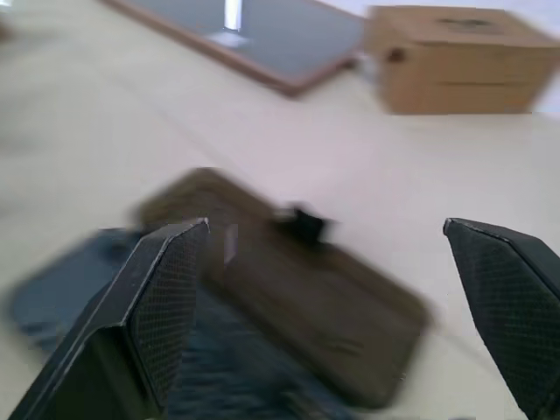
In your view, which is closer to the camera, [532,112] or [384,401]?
[384,401]

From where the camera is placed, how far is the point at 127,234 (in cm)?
21.4

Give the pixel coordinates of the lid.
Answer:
(289, 297)

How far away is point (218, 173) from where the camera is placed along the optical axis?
27.6cm

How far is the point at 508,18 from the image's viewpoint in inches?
17.22

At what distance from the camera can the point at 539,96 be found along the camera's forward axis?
0.43m

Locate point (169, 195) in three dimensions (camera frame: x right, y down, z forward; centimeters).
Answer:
(-8.0, -1.1, 25.2)

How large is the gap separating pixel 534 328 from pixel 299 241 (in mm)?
183

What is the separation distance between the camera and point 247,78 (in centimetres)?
41.7

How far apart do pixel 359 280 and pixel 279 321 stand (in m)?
0.06

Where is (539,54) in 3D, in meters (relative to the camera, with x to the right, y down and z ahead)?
(0.289, -0.173, 0.383)

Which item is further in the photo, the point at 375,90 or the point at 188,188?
the point at 375,90

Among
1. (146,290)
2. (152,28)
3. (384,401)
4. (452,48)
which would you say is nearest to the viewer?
(146,290)

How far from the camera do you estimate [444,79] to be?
1.249 ft

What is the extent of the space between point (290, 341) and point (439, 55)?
0.33 meters

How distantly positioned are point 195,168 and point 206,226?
0.19 m

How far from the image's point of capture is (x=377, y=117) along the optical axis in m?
0.40

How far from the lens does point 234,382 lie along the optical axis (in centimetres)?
16.7
